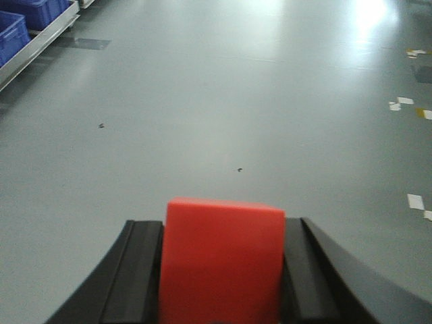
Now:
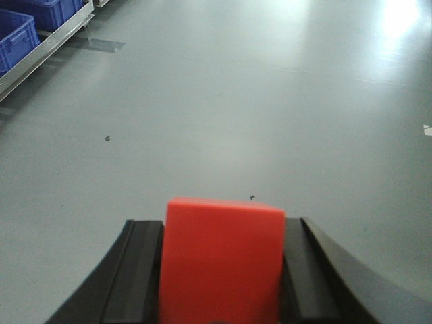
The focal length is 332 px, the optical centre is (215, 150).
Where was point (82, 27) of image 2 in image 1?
[68, 27]
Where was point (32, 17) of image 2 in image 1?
[22, 16]
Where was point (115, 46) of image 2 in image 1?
[100, 44]
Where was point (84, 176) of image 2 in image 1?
[80, 160]
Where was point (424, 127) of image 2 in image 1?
[390, 103]
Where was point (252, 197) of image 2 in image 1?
[239, 169]
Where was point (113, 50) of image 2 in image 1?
[99, 48]
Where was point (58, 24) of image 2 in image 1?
[46, 23]
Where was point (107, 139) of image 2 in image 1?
[101, 126]
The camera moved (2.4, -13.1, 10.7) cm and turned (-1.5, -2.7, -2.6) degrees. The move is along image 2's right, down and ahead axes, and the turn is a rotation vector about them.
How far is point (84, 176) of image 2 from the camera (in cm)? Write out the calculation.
Match in image 1: (80, 160)
Lens distortion: small
Without the rotation = (80, 160) rotated by (1.5, 2.7, 2.6) degrees = (98, 146)
Disparity in y = 146 - 176 = -30 px
Pixels from centre = 146 - 150 = -4 px
Depth = (focal length * move down - pixels from centre * move ahead) / disparity = (332 * (-13.1) - (-4) * 10.7) / (-30) = (-4349.2 - (-42.8)) / (-30) = -4306.4 / (-30) = 143.5 cm
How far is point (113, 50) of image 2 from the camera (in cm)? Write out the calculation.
Match in image 1: (99, 48)
Lens distortion: small
Without the rotation = (99, 48) rotated by (1.5, 2.7, 2.6) degrees = (120, 35)
Disparity in y = 35 - 50 = -15 px
Pixels from centre = 35 - 150 = -115 px
Depth = (focal length * move down - pixels from centre * move ahead) / disparity = (332 * (-13.1) - (-115) * 10.7) / (-15) = (-4349.2 - (-1230.5)) / (-15) = -3118.7 / (-15) = 207.9 cm
